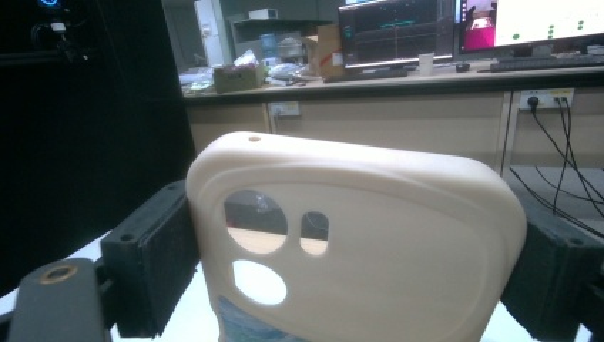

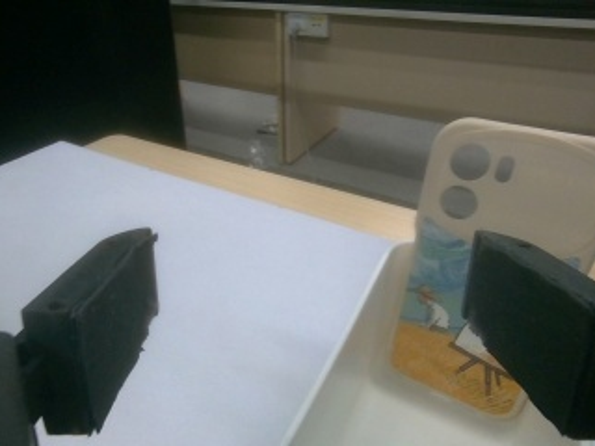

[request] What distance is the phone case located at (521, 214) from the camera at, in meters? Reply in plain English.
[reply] I'd estimate 0.2 m.
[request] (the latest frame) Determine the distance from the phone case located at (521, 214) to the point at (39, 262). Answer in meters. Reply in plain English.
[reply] Straight line: 0.4 m.
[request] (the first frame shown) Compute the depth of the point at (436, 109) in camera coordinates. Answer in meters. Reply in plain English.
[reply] Somewhere near 1.4 m.
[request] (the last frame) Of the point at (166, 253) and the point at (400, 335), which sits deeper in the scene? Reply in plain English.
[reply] The point at (166, 253) is further away.
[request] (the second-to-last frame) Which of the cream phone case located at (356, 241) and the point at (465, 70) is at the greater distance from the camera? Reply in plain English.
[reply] Probably the point at (465, 70).
